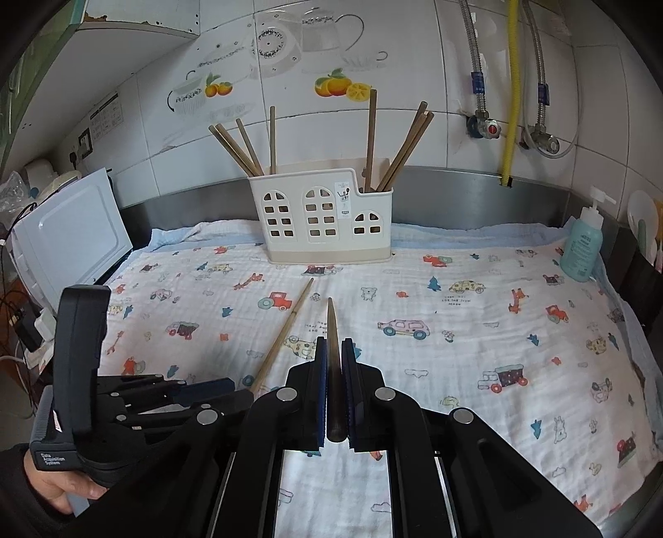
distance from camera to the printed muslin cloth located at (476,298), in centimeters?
That's 28.4 centimeters.
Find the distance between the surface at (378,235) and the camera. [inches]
Maybe 13.7 inches.
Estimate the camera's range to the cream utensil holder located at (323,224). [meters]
Approximately 0.342 meters.
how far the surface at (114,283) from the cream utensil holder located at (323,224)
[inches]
Approximately 18.6 inches.
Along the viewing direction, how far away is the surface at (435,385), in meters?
Looks like 0.203 meters.
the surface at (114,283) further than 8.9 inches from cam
Yes
